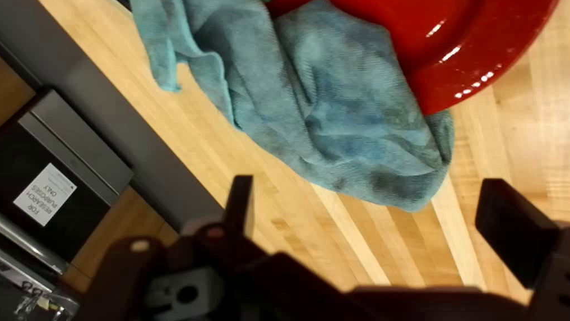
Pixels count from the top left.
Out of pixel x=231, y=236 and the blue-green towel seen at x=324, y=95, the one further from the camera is the blue-green towel seen at x=324, y=95.
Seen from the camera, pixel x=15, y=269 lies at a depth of 2.1 m.
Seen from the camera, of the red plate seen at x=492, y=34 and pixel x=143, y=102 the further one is pixel x=143, y=102.
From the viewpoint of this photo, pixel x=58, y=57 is 2.0 m away.
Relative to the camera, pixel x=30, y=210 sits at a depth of 2.2 m.
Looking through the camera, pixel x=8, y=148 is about 2.1 m away.
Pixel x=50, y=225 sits 2.3 m from the camera.
